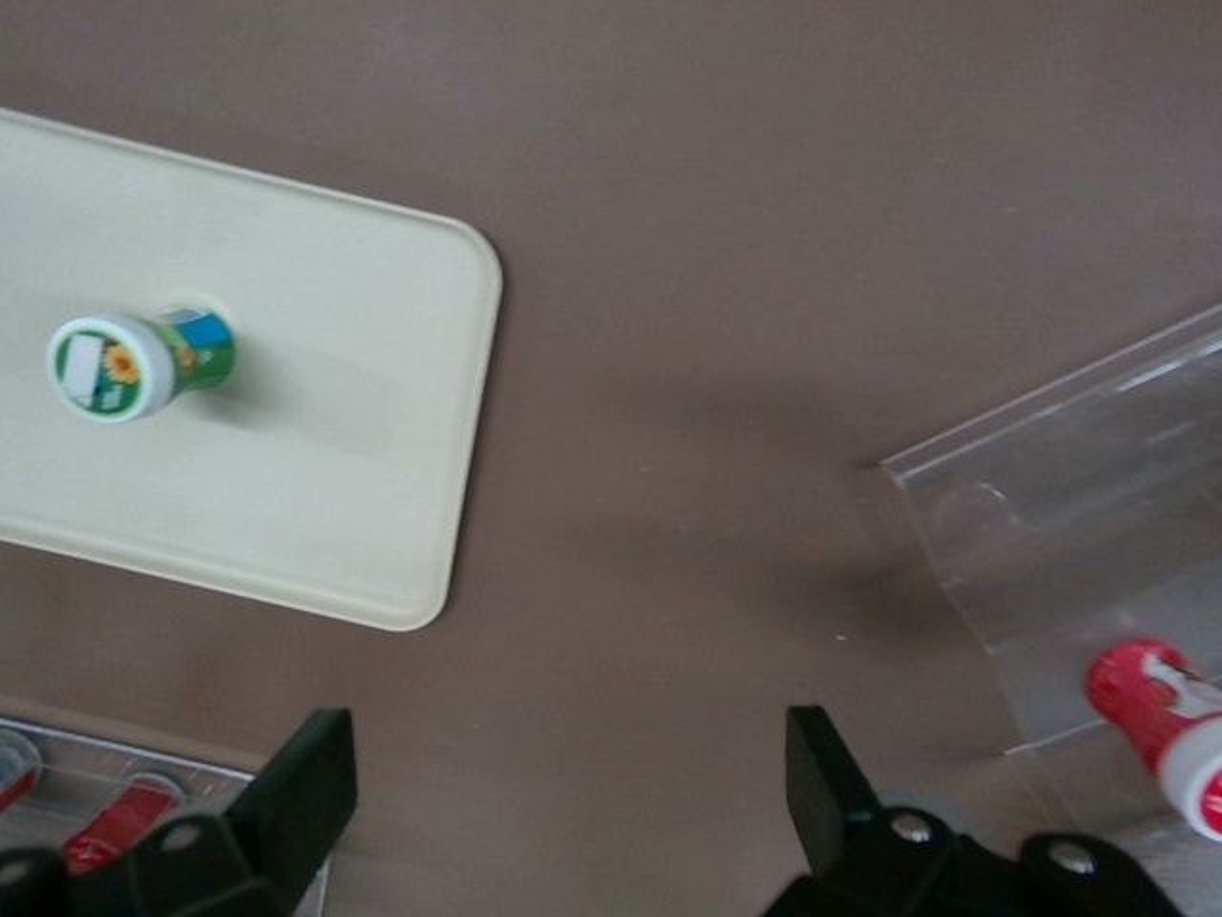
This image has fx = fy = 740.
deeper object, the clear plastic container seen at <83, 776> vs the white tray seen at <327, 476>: clear plastic container
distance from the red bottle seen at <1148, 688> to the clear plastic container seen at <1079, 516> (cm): 13
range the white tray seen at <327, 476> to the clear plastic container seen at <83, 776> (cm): 33
